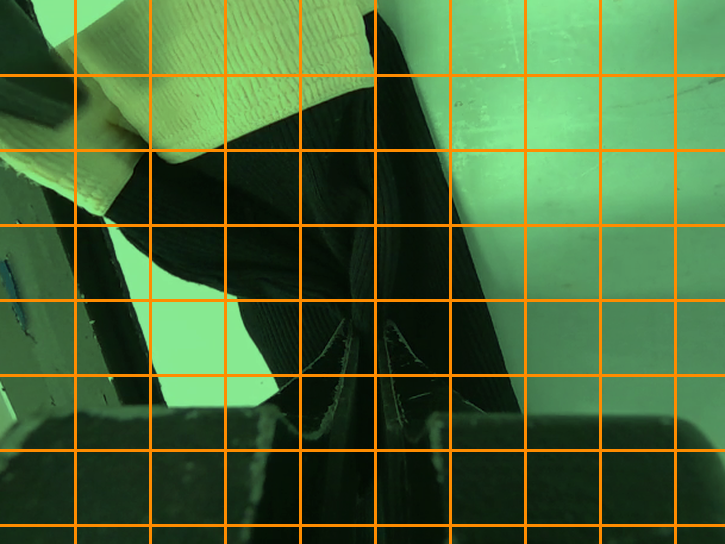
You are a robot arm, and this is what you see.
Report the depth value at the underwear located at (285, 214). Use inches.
5.2
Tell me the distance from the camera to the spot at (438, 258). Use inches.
5.2
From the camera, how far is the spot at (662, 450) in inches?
1.3
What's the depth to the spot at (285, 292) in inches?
5.4
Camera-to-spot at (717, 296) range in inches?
4.3
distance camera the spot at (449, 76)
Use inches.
4.8
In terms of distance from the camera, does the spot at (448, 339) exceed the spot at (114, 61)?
Yes
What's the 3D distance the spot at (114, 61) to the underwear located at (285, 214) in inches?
2.2
